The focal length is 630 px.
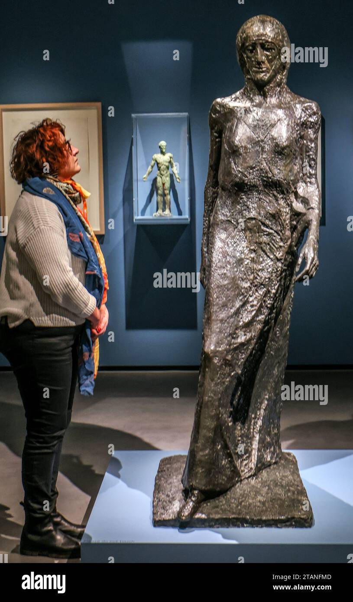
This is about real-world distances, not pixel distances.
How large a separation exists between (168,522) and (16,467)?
1591 mm

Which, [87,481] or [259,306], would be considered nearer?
[259,306]

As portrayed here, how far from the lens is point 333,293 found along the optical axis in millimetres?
6121

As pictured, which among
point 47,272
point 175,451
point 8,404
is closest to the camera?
point 47,272

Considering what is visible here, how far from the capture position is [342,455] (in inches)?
142

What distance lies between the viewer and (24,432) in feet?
15.3

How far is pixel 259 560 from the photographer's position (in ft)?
8.58

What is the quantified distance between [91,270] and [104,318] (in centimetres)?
24

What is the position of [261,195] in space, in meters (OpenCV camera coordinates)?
(0.39, -0.49, 2.92)

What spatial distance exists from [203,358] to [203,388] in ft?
0.45

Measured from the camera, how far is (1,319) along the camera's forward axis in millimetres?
2699

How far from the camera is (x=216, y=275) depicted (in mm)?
2920

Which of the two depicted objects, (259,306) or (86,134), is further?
(86,134)

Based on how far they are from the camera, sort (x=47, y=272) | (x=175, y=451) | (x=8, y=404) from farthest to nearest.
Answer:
(x=8, y=404), (x=175, y=451), (x=47, y=272)

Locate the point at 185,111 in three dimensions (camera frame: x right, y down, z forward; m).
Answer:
(0.09, -1.78, 5.94)

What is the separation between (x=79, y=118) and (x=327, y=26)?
244 cm

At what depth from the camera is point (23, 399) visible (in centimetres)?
282

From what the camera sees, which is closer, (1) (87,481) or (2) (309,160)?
(2) (309,160)

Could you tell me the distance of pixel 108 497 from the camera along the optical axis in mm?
3043

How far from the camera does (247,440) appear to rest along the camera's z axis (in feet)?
10.0

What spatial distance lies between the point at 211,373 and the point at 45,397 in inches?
29.3

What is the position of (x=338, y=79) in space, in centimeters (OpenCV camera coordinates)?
(150, -205, 585)

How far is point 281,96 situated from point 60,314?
1419mm
